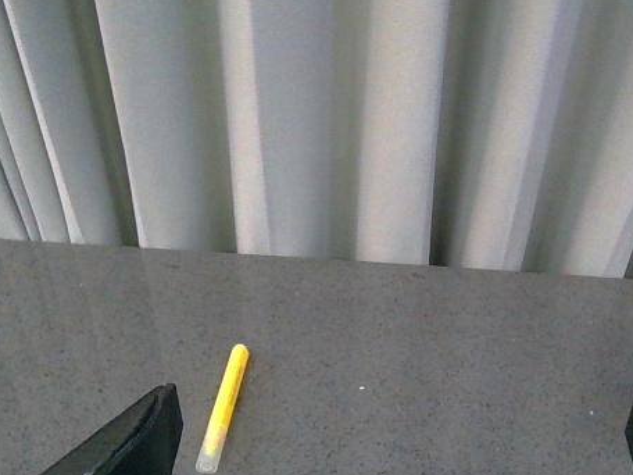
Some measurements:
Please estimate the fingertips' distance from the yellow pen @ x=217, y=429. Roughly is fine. around 34 cm
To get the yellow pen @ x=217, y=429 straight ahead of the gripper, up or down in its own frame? down
